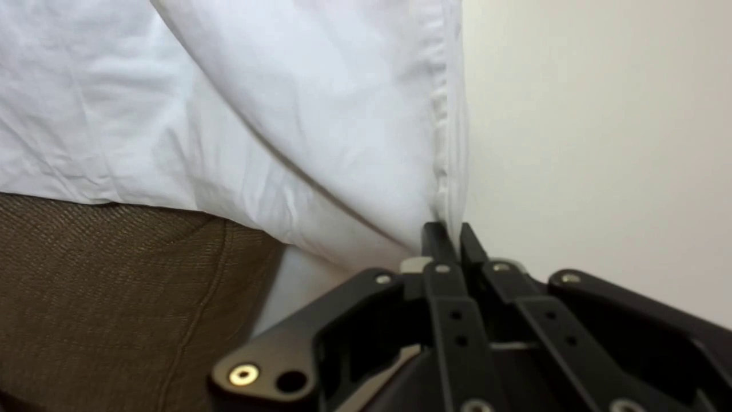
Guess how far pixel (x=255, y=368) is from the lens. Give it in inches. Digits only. 3.4
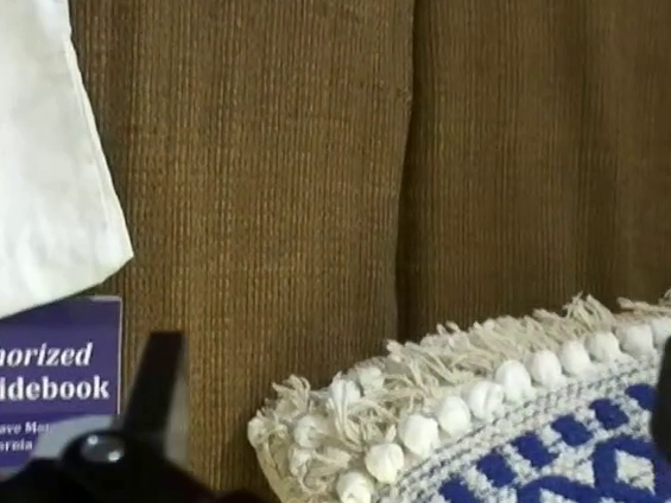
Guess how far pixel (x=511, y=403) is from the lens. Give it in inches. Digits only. 17.0
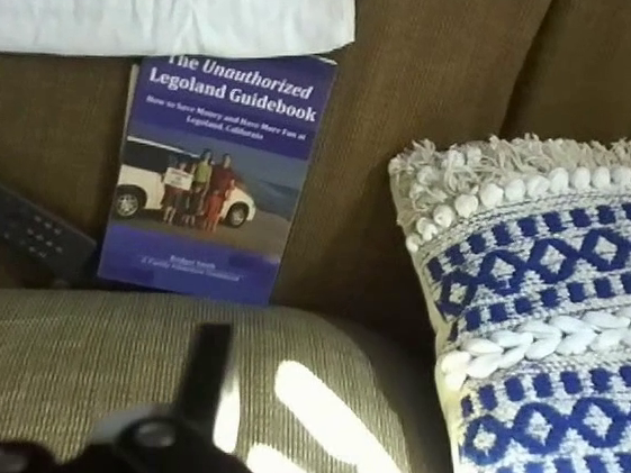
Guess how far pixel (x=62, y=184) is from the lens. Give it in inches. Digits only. 27.3
